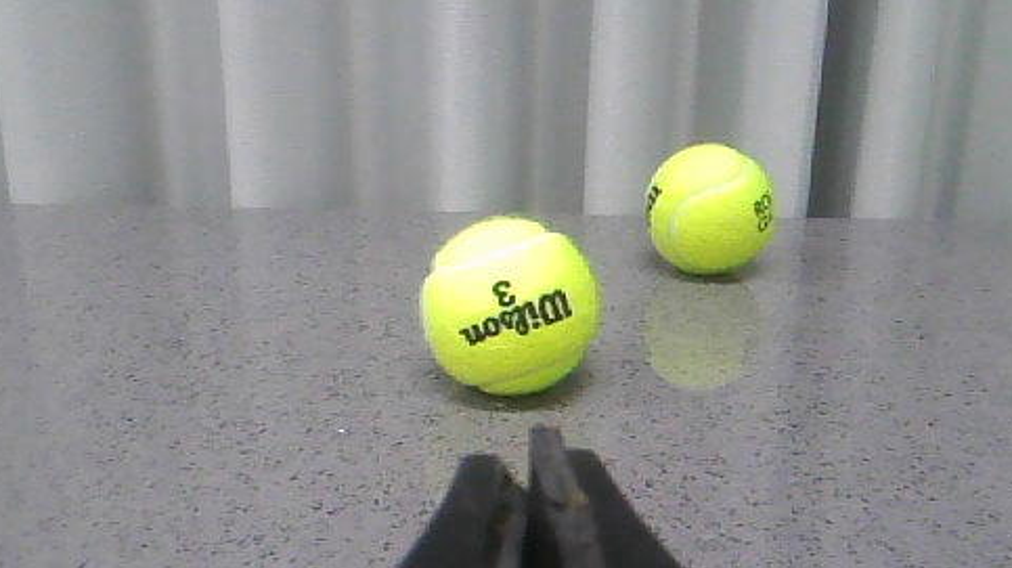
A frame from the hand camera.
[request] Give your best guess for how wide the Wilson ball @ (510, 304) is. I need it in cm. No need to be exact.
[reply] Approximately 7 centimetres.
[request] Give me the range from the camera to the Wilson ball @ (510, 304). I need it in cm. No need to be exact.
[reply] Depth: 36 centimetres.
